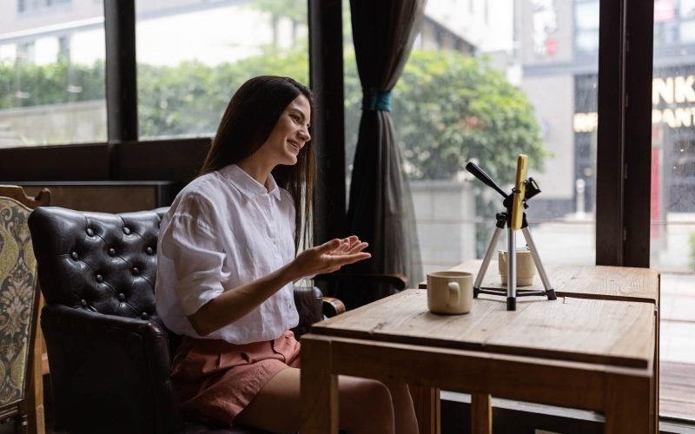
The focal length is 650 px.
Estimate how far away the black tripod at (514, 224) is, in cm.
146.7
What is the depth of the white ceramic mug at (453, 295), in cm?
131.0
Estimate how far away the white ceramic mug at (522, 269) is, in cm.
164.2
